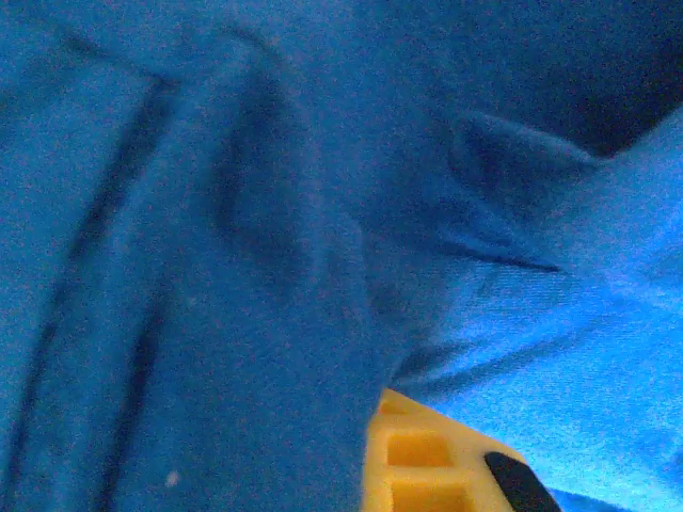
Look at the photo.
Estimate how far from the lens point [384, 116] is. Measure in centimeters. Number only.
8.9
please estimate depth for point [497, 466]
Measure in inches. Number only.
2.4
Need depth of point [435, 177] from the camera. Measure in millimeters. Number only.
94
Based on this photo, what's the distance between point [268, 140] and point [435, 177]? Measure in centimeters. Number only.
3.8
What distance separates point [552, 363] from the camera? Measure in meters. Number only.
0.105
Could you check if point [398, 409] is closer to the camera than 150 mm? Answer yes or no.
Yes
